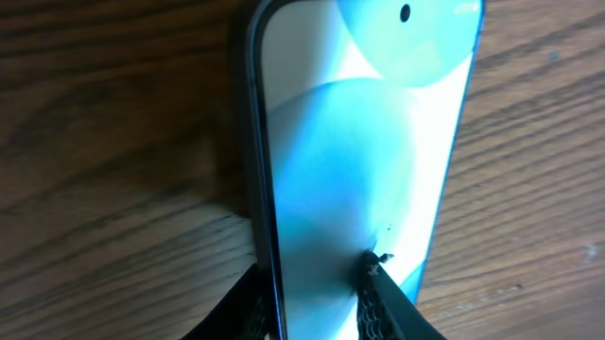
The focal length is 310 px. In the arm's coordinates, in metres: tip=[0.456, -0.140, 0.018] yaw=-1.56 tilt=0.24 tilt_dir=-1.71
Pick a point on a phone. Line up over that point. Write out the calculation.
Phone: pixel (352, 66)
Spot straight below the gripper: (300, 278)
Error right in the picture ~ 0.014 m
Error up in the picture ~ 0.062 m
Picture right, in the arm's axes = (cos(yaw), sin(yaw)) = (cos(-1.56), sin(-1.56)) = (0.011, -1.000)
Picture up, in the arm's axes = (-sin(yaw), cos(yaw)) = (1.000, 0.011)
Move = error right * picture right + error up * picture up = 0.014 * (0.011, -1.000) + 0.062 * (1.000, 0.011) = (0.062, -0.013) m
Goal = tip + move = (0.456, -0.140) + (0.062, -0.013) = (0.518, -0.153) m
Distance to move = sqrt(0.062**2 + (-0.013)**2) = 0.063 m
Lined up to begin with (within 0.02 m)? 0.063 >= 0.02, so no
